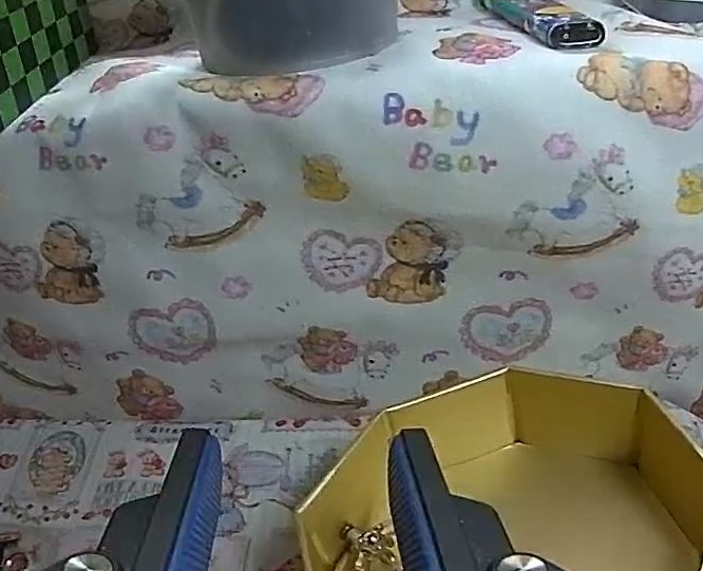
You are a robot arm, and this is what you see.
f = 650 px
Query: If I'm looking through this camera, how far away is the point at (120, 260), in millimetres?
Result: 235 millimetres
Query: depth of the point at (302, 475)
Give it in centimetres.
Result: 24.7 centimetres
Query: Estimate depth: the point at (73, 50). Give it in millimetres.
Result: 267 millimetres
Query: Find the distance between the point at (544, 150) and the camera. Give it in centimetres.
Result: 19.9 centimetres
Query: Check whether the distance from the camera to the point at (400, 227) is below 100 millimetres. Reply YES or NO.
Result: NO
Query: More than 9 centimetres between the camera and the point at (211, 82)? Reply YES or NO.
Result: YES
